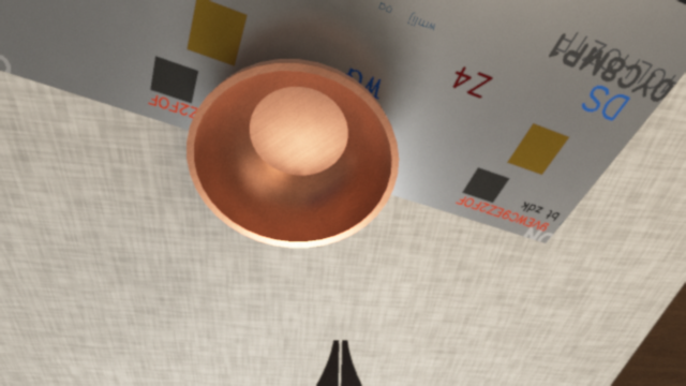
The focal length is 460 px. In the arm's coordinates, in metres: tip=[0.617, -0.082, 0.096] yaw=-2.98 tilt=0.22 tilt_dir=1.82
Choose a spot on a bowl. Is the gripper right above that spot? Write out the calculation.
Bowl: pixel (293, 153)
Where the gripper would land: (340, 225)
Offset right in the picture ≈ -0.023 m
Offset up in the picture ≈ 0.025 m
Picture right, in the arm's axes = (cos(yaw), sin(yaw)) = (cos(-2.98), sin(-2.98)) = (-0.987, -0.161)
Picture up, in the arm's axes = (-sin(yaw), cos(yaw)) = (0.161, -0.987)
Move = offset right · picture right + offset up · picture up = -0.023 · (-0.987, -0.161) + 0.025 · (0.161, -0.987) = (0.027, -0.021) m
Target = tip + move = (0.617, -0.082) + (0.027, -0.021) = (0.644, -0.103) m
Distance to move = √(0.027² + (-0.021)²) = 0.034 m
Lined up (within 0.02 m)? 0.034 ≥ 0.02, so no
